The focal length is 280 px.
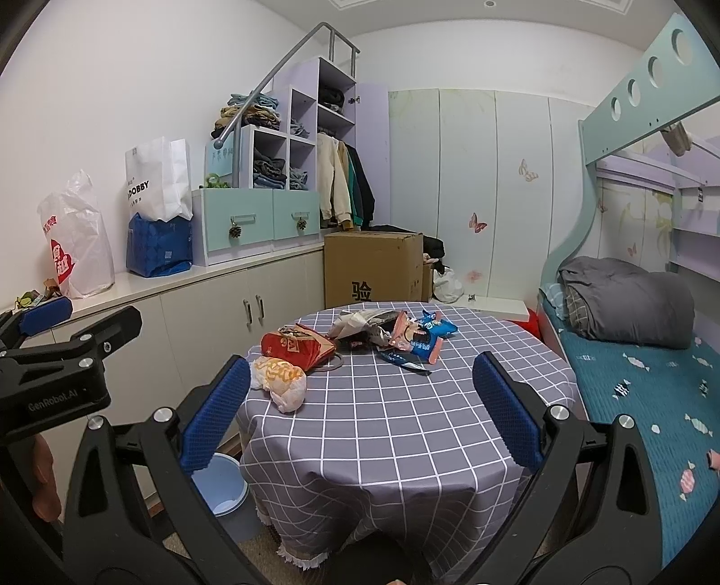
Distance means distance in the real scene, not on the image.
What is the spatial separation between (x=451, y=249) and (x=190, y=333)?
1.615m

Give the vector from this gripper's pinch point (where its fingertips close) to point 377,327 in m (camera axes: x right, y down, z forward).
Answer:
(0.025, 0.047, 0.330)

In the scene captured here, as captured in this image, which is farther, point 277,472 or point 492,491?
point 277,472

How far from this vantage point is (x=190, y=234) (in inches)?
35.83

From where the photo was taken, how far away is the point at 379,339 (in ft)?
1.550

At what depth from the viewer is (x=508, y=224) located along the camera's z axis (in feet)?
5.306

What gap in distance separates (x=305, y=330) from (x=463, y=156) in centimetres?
167.1

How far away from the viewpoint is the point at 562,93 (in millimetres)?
1216

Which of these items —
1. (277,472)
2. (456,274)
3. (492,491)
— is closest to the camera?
(492,491)

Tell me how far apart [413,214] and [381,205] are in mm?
233

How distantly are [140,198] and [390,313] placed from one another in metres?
0.935

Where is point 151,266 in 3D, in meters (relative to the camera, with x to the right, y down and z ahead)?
(-0.725, -0.039, 0.755)

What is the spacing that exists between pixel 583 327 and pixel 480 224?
973 millimetres

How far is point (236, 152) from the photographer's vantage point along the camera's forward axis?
101.2cm

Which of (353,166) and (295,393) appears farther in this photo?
(353,166)

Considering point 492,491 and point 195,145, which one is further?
point 195,145

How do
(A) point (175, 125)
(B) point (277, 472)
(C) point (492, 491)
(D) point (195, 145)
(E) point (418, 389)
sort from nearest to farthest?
(C) point (492, 491), (B) point (277, 472), (E) point (418, 389), (A) point (175, 125), (D) point (195, 145)

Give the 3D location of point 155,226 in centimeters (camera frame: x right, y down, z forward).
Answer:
(-70.2, -17.4, 73.9)

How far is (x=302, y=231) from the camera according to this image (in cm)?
139.7

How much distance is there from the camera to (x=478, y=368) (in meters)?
0.105

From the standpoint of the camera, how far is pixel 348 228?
1.595 meters

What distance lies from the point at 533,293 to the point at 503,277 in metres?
0.246

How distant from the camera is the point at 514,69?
1.323 meters

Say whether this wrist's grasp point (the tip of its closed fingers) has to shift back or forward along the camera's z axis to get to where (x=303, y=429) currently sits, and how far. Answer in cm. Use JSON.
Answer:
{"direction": "forward", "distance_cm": 15.9}

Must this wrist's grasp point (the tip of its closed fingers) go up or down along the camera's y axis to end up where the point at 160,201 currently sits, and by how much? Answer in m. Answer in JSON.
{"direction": "up", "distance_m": 0.292}

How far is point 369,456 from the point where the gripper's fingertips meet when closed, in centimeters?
19.5

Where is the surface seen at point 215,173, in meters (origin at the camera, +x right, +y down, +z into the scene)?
(-0.695, -0.498, 1.125)
